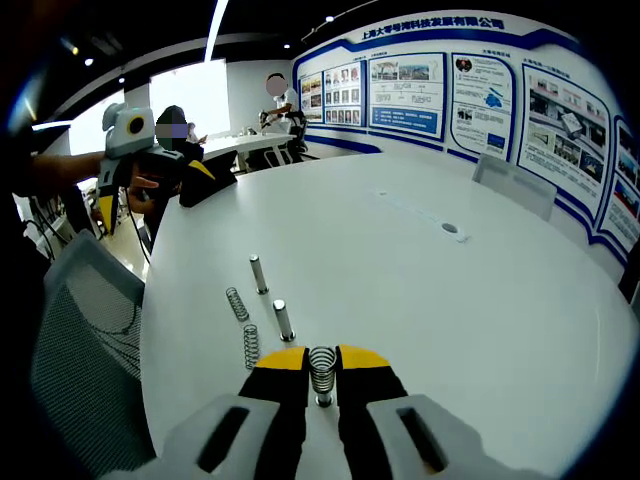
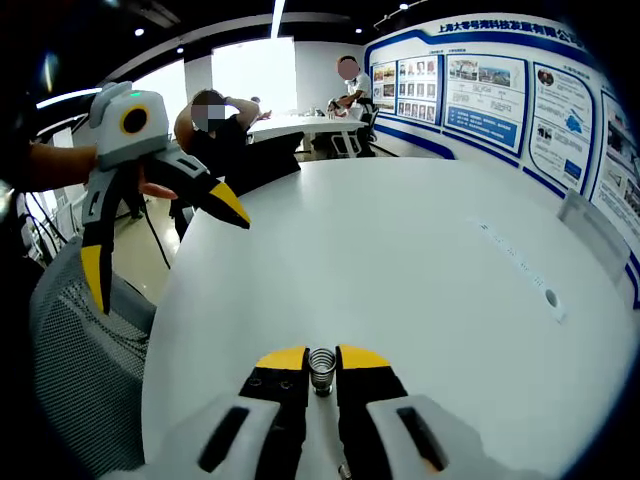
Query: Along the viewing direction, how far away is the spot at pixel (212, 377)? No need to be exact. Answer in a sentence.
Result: The depth is 6 in.
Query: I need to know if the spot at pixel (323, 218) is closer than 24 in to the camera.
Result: Yes
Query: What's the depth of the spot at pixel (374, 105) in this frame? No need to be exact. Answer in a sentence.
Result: It's about 88 in away.
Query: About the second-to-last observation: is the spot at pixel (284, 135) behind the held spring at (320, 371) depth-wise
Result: Yes
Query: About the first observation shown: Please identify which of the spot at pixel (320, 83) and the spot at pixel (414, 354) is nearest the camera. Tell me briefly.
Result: The spot at pixel (414, 354).
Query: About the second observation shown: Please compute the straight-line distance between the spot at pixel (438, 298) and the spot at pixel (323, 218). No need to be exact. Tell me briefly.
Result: roughly 9 in
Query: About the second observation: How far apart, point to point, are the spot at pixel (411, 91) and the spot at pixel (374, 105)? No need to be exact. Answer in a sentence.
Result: It comes to 34 in.
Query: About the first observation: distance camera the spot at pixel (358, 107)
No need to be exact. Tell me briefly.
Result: Roughly 101 in.
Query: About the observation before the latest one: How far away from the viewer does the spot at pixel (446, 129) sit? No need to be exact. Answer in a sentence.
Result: The depth is 65 in.
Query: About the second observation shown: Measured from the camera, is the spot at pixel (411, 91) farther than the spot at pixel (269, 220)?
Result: Yes
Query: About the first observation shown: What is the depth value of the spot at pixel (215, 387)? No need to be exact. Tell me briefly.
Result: 6 in, roughly.
